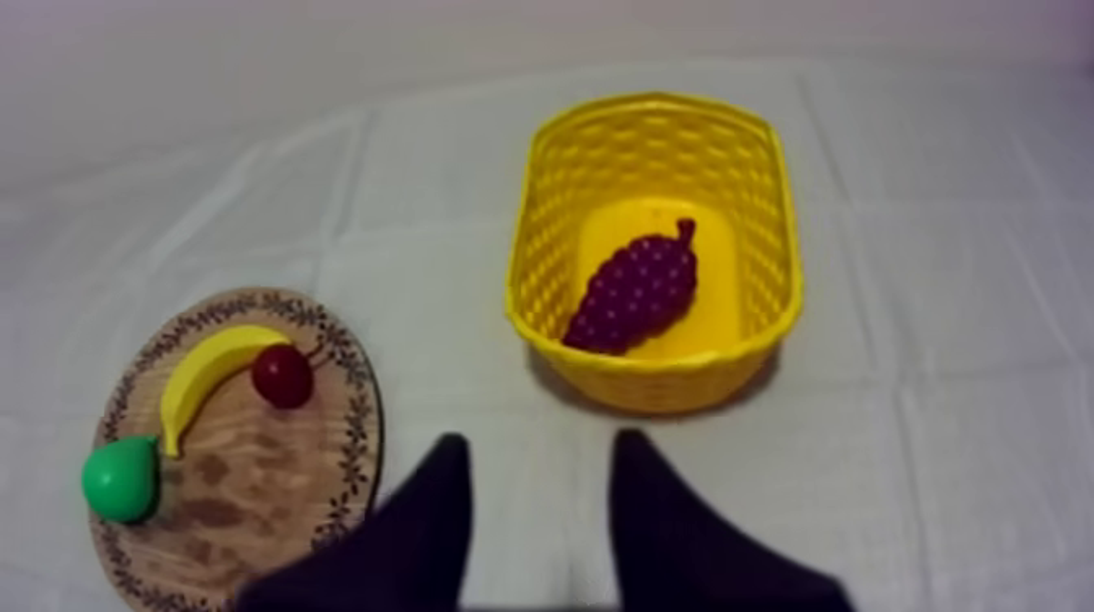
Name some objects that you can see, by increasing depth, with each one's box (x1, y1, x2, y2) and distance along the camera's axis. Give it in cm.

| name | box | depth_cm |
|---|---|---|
| green toy fruit | [81, 436, 158, 522] | 39.9 |
| round wooden board | [91, 288, 383, 612] | 43.4 |
| purple toy grapes | [562, 218, 697, 355] | 43.8 |
| red toy cherry | [251, 343, 314, 409] | 44.3 |
| yellow toy banana | [160, 326, 291, 457] | 46.8 |
| yellow basket | [506, 93, 803, 413] | 50.0 |

